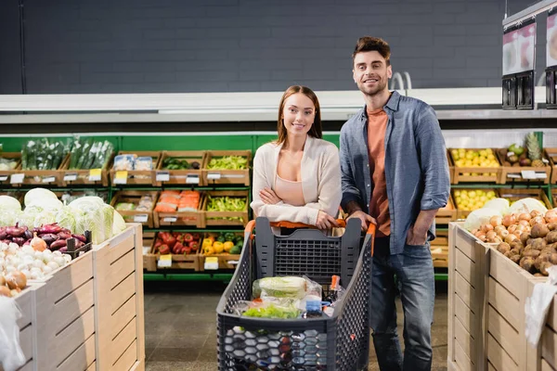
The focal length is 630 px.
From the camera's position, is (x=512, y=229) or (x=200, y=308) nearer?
(x=512, y=229)

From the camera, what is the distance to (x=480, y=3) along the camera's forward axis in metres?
8.67

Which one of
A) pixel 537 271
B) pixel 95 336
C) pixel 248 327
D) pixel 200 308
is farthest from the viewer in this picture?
pixel 200 308

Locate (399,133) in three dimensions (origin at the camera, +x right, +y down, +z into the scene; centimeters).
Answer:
(64, -28, 335)

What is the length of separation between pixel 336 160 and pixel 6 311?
1634 millimetres

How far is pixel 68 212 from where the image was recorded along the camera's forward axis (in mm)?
3660

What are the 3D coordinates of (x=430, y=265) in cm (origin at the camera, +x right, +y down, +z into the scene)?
(82, 43, 341)

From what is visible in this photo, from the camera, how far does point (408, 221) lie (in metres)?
3.35

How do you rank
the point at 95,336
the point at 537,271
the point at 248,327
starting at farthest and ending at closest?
the point at 95,336 > the point at 537,271 > the point at 248,327

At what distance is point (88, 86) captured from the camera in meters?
9.11

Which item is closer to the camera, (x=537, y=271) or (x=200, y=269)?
(x=537, y=271)

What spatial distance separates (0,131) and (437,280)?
487 cm

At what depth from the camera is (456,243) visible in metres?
4.05

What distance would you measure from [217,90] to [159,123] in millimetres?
2611

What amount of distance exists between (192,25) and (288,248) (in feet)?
21.4

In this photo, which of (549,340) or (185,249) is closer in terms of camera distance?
(549,340)

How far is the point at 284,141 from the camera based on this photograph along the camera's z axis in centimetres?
324

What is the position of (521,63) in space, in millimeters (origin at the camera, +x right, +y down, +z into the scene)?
(1481, -745, 3854)

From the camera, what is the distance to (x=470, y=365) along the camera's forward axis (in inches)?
148

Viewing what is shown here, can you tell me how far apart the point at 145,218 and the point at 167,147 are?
891 mm

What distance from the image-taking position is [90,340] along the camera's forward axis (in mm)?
3334

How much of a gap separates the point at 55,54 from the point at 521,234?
7.64m

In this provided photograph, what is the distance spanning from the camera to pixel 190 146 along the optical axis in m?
6.95
